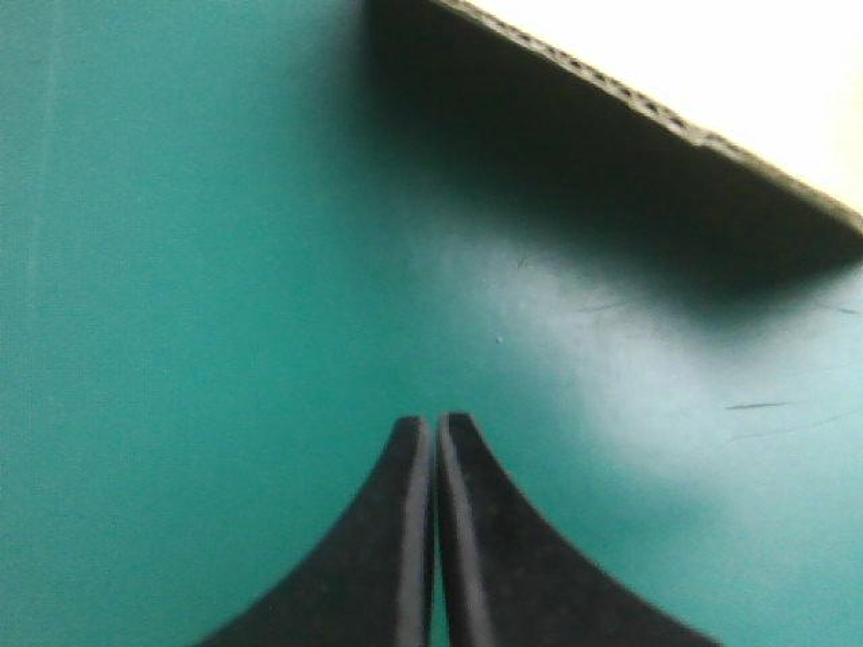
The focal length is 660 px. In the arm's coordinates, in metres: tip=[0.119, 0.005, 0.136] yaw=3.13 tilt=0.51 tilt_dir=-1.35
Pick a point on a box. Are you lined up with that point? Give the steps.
Box: at (755, 81)
Where the gripper would land: (463, 435)
Error right in the image ≈ 0.080 m
Error up in the image ≈ 0.090 m
Image right, in the arm's axes = (cos(yaw), sin(yaw)) = (cos(3.13), sin(3.13)) = (-1.000, 0.012)
Image up, in the arm's axes = (-sin(yaw), cos(yaw)) = (-0.012, -1.000)
Move = error right × image right + error up × image up = 0.080 × (-1.000, 0.012) + 0.090 × (-0.012, -1.000) = (-0.081, -0.089) m
New position = tip + move = (0.119, 0.005) + (-0.081, -0.089) = (0.038, -0.084) m
Distance to move = √((-0.081)² + (-0.089)²) = 0.120 m
Lined up (within 0.02 m)? 0.120 ≥ 0.02, so no
